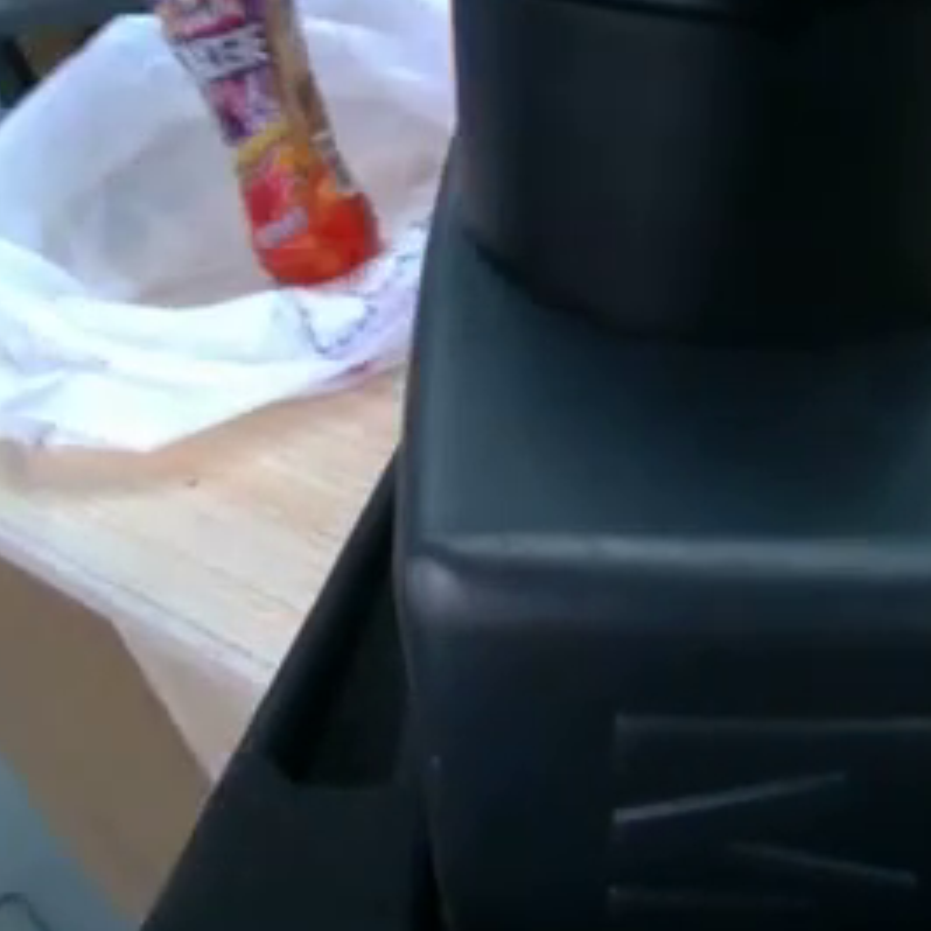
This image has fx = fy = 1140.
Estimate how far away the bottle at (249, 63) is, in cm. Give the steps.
True size ≈ 5.2 cm
Edges: (197, 86), (300, 42)
Size in pixels = sqrt((300 - 197)^2 + (86 - 42)^2) = 112 px
Distance from the camera = focal length * true size / size in pixels = 1140 * 5.2 / 112 = 52.9 cm
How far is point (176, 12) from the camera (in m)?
0.509
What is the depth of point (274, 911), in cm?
7.0
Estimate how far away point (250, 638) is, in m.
0.356
